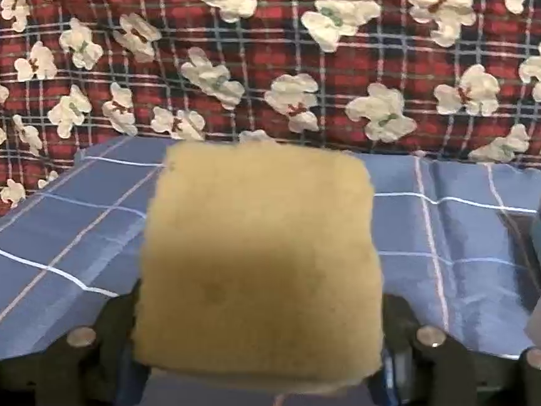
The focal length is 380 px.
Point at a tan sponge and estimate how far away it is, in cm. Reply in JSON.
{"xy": [261, 264], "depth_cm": 8.6}
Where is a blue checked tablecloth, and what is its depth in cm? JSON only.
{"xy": [17, 289], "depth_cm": 22.0}
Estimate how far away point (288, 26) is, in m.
0.365
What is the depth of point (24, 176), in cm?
57.8
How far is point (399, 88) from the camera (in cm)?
37.4
